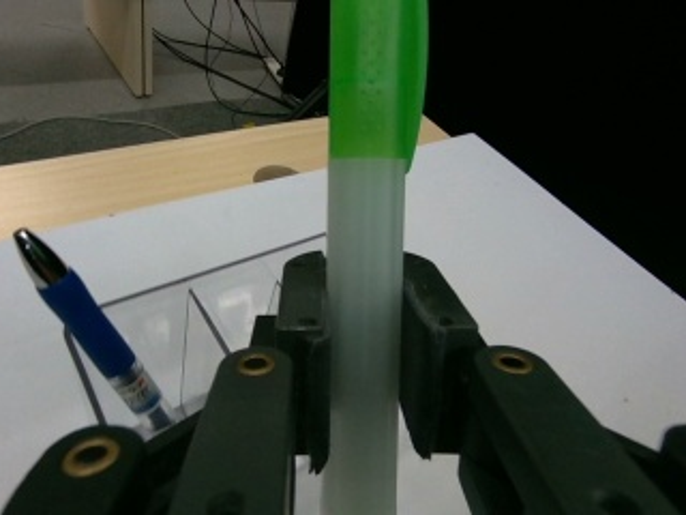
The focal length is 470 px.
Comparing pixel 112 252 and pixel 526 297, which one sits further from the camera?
pixel 526 297

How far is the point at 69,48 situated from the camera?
67.03 inches

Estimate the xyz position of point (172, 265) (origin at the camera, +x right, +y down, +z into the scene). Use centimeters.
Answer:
(-11.0, 0.5, 29.4)

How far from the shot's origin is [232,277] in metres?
0.300

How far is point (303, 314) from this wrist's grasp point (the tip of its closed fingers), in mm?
35

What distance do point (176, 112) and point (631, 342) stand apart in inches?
63.07

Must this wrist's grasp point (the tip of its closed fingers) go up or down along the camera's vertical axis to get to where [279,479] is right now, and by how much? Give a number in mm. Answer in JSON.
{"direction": "down", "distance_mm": 16}

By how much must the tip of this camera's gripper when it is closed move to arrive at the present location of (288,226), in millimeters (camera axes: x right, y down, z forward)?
(-45, -31, 235)

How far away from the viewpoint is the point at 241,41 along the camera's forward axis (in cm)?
204.5

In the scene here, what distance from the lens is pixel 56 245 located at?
278 mm

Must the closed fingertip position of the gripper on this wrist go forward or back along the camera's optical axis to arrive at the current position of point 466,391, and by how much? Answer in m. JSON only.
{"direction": "back", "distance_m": 0.038}

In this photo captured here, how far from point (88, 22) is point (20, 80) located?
1.478 feet

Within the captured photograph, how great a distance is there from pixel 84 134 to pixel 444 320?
162.2 cm

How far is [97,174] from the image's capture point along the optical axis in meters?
0.359

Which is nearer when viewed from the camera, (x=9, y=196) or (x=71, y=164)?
(x=9, y=196)

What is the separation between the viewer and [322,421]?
0.076 meters

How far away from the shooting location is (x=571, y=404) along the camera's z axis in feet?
0.204

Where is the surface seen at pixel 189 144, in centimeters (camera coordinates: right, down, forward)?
(-14.0, -10.3, 41.8)

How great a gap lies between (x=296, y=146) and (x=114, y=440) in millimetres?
425

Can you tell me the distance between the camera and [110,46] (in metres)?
1.659

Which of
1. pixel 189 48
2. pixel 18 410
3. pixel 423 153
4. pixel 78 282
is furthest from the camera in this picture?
pixel 189 48

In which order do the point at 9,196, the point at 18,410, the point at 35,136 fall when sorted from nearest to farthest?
the point at 18,410
the point at 9,196
the point at 35,136

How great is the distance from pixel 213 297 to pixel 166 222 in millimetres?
72

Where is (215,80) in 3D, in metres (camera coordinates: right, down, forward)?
(-0.517, -0.716, 1.853)

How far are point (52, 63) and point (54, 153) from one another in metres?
0.528

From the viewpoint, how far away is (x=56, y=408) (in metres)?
0.215

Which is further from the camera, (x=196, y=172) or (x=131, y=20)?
(x=131, y=20)
